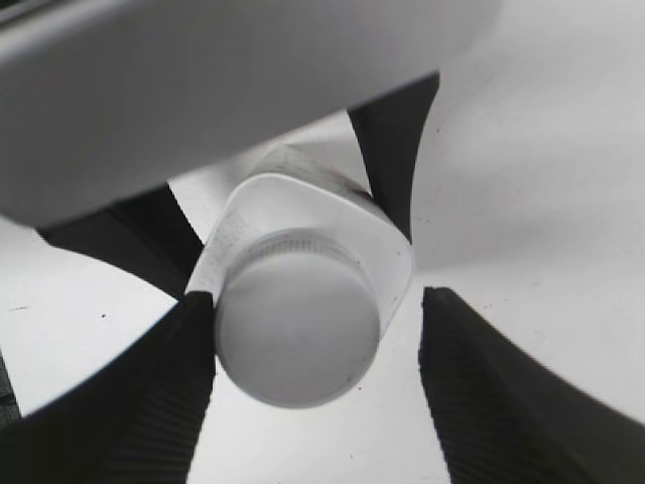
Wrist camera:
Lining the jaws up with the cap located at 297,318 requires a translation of 5 millimeters to the left and 7 millimeters up.
